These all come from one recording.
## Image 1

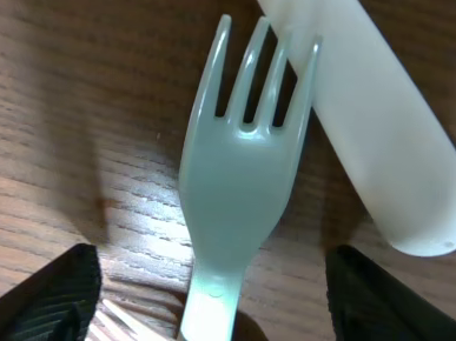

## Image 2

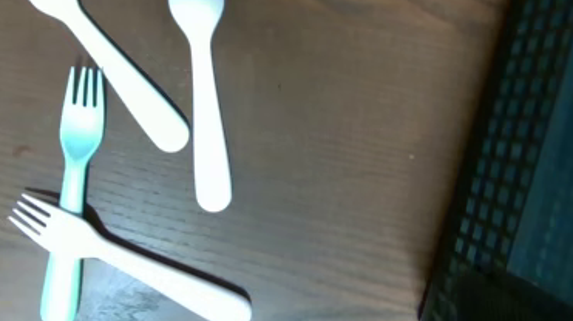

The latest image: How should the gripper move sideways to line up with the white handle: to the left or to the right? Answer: left
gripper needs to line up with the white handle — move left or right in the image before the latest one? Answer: right
